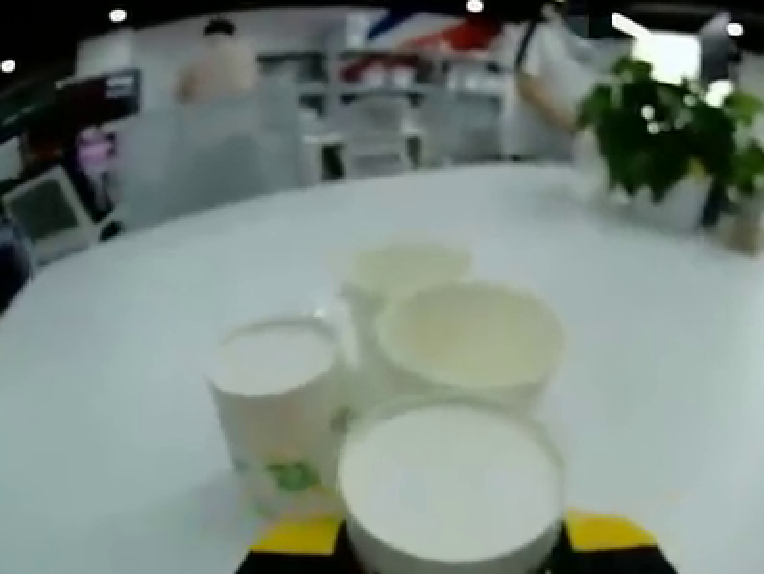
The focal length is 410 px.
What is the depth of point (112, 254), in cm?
55.0
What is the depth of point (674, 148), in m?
0.514
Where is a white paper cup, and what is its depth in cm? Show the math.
Pixel: (486, 340)
Edges: (379, 332), (561, 351)
Span in pixels = √((561 - 379)² + (351 - 332)²) = 183 px
Real span ≈ 7.0 cm
Depth = focal length × real span / span in pixels = 410 × 7.0 / 183 = 15.7 cm
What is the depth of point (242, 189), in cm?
78.0
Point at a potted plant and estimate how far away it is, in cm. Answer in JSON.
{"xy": [665, 139], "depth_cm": 50.7}
